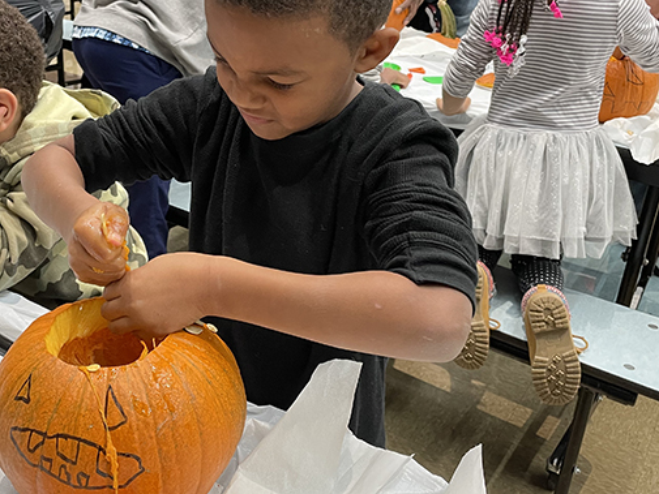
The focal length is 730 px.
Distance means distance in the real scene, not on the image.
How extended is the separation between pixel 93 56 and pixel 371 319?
1.54 meters

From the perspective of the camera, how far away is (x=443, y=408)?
2300 millimetres

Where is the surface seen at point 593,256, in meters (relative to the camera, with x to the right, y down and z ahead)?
(0.72, 0.02, 2.05)

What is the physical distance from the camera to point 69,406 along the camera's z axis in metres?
0.68

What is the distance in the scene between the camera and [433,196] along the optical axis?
78 cm

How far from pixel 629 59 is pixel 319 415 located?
1736 millimetres

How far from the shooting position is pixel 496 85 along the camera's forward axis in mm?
1985

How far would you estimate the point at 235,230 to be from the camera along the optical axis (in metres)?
1.01

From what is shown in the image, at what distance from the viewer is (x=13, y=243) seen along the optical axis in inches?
44.7

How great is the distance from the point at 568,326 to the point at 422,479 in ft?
3.15

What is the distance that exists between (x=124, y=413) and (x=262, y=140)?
1.35ft

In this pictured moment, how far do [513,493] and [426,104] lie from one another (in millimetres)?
1155

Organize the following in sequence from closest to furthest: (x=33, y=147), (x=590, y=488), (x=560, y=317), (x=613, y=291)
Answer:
(x=33, y=147) → (x=560, y=317) → (x=590, y=488) → (x=613, y=291)

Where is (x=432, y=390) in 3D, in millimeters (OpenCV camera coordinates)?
(327, 459, 2374)

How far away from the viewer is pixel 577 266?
2.62 m

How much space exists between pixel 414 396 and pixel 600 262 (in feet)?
2.96

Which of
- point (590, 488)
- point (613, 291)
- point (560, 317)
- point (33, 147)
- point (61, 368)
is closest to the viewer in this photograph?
point (61, 368)

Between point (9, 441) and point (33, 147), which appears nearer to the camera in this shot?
point (9, 441)

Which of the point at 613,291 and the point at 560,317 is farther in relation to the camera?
the point at 613,291

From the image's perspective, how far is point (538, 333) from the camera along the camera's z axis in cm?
174

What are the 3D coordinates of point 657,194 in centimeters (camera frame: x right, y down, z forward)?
(94, -15, 218)

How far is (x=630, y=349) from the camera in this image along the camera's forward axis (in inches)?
70.0
